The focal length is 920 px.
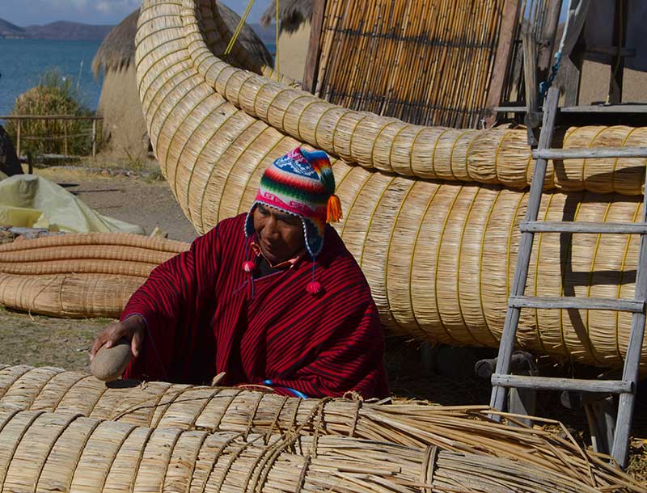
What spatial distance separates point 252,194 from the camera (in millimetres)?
4547

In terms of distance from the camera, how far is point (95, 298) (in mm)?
5918

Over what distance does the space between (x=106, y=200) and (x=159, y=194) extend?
86cm

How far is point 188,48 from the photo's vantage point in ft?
17.2

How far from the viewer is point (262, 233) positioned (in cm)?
288

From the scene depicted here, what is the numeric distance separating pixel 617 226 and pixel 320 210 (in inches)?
49.7

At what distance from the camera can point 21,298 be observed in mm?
6027

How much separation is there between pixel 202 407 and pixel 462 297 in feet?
6.07

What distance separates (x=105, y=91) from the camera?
53.1ft

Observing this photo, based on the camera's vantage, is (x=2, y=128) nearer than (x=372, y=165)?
No

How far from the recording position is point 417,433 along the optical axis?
7.00ft

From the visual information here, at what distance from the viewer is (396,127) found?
420 cm

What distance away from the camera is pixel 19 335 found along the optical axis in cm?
555

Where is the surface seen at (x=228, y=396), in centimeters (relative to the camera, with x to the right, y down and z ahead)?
(-24, 38, 235)

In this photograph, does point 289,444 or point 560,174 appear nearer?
point 289,444

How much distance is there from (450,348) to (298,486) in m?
3.32

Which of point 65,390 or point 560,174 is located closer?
point 65,390

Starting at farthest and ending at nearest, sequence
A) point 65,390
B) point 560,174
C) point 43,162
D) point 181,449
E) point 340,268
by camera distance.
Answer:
point 43,162 → point 560,174 → point 340,268 → point 65,390 → point 181,449

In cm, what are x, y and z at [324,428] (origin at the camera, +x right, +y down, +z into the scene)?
(0, 43, 218)

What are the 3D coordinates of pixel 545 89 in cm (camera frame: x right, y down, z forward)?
(98, -69, 408)

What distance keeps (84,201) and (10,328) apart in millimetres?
4815

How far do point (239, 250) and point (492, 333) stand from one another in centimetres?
140

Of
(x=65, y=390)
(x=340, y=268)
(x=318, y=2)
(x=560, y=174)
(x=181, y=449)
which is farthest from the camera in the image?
(x=318, y=2)
